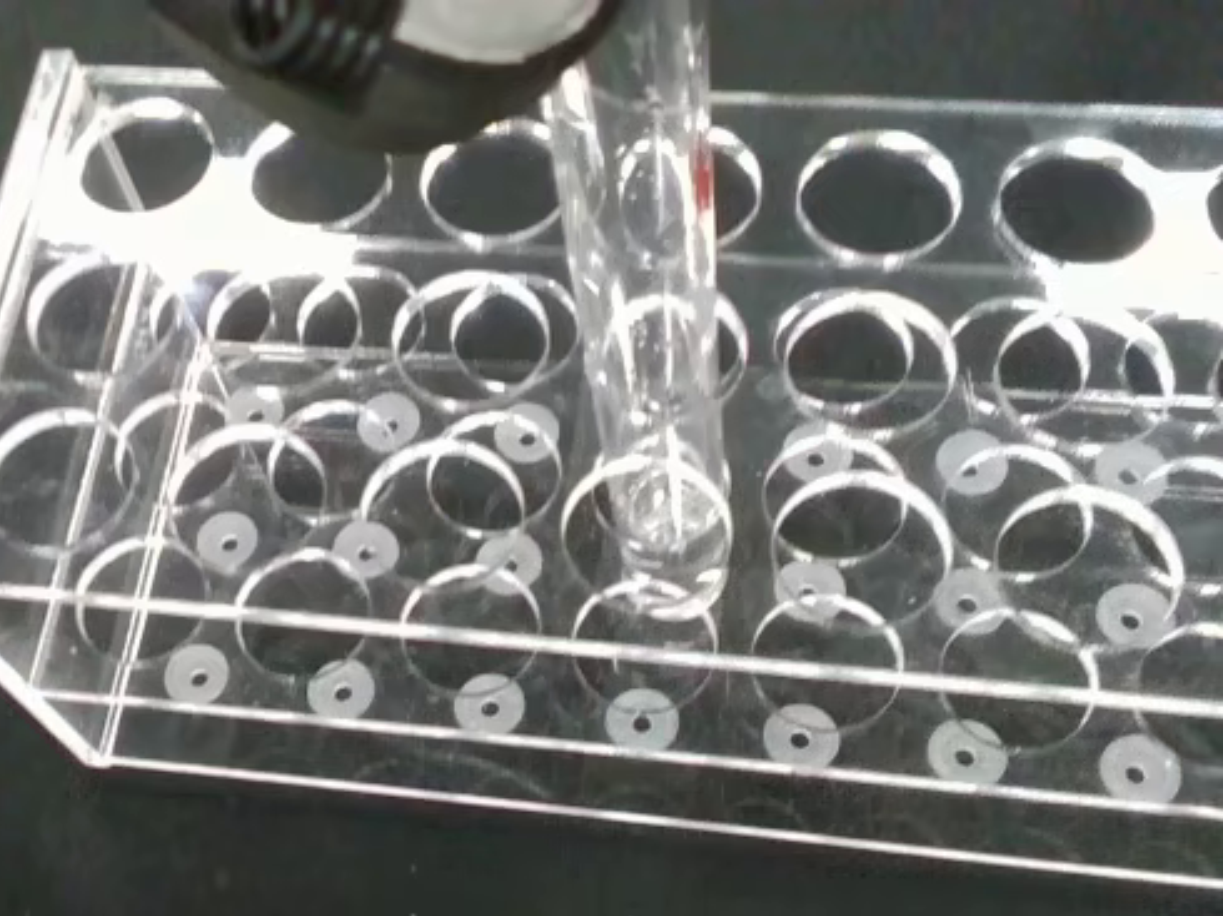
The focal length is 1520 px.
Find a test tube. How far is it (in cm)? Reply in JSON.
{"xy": [632, 106], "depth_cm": 14.1}
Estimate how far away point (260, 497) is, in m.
0.258
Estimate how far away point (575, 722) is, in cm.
23.9
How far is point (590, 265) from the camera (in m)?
0.163
